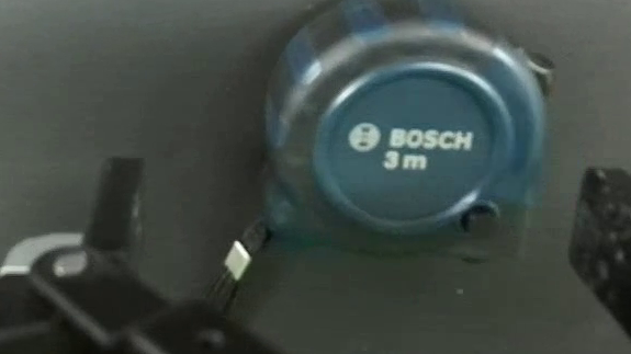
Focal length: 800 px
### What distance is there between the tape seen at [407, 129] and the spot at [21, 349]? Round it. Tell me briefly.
I get 10cm.

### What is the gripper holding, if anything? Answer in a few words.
Nothing, it looks empty

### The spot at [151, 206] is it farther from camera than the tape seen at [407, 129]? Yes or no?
Yes.

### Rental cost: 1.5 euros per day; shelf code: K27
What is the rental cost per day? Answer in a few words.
1.5 euros per day

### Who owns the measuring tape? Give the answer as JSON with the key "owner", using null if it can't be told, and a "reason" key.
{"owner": null, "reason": "The photo does not show who owns it."}

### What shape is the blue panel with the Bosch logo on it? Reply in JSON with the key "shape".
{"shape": "round"}

